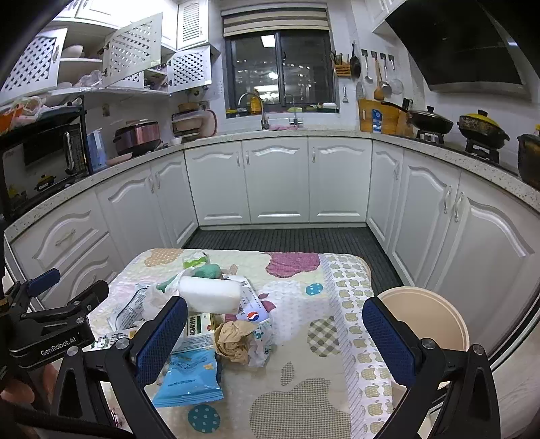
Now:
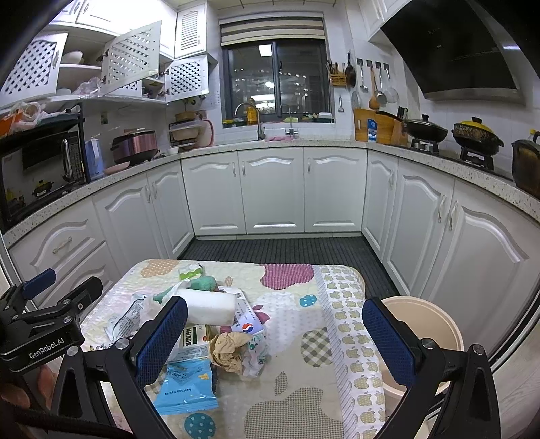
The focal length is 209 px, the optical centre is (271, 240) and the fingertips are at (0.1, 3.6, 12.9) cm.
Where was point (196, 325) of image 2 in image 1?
[200, 314]
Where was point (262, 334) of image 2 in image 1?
[268, 322]
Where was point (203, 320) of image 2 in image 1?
[208, 309]
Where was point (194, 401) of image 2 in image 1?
[198, 392]
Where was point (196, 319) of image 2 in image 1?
[200, 308]
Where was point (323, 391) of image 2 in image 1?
[330, 381]
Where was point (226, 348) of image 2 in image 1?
[231, 337]
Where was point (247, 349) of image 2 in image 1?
[252, 338]
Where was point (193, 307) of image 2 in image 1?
[197, 296]
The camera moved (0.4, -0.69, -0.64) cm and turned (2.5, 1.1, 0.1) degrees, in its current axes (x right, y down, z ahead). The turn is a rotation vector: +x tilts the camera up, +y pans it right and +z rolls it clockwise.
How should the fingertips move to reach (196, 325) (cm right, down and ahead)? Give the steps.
Match in image 1: (200, 314)
Lens distortion: too large to triangulate
Estimated depth ≈ 29.6 cm
Right of the camera ≈ -11.9 cm
Down from the camera ≈ 13.6 cm
From the fingertips = (right, down, depth) - fingertips = (-11.9, 13.6, 29.6) - (0.1, 3.6, 12.9) = (-12.0, 10.0, 16.7) cm
Between the fingers? no
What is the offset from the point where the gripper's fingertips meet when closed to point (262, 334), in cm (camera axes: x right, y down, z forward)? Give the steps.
Match in image 1: (268, 322)
Lens distortion: small
With the camera's turn undone = (268, 322) rotated by (-2.5, -1.1, -0.1) degrees = (264, 333)
Parallax in x = 264 - 262 = 2 px, too small to triangulate
Estimated depth ≈ 29.1 cm
Right of the camera ≈ -1.3 cm
Down from the camera ≈ 14.1 cm
From the fingertips = (right, down, depth) - fingertips = (-1.3, 14.1, 29.1) - (0.1, 3.6, 12.9) = (-1.4, 10.5, 16.2) cm
Between the fingers? no
